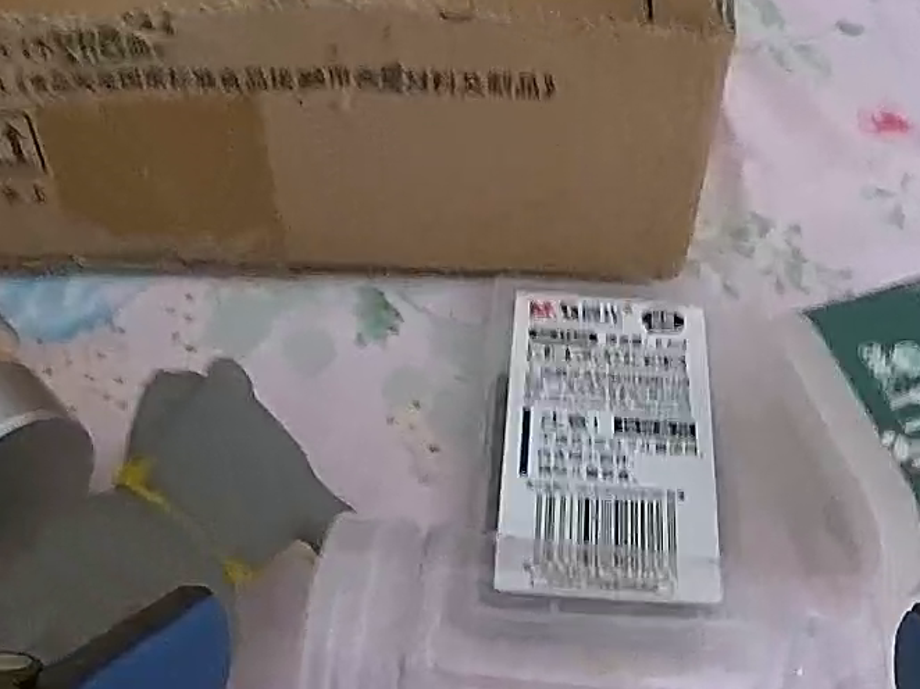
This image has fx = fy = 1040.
Sweeping across the picture rightward, which of the grey rubber toy at (198,496) or the labelled black pack at (608,447) gets touched last? the labelled black pack
In a left-right mirrored copy of the photo, which side of the grey rubber toy at (198,496) is the labelled black pack at (608,447) on, left or right? left
Does the open cardboard box at (268,135) appear somewhere other than left of the photo's centre? no
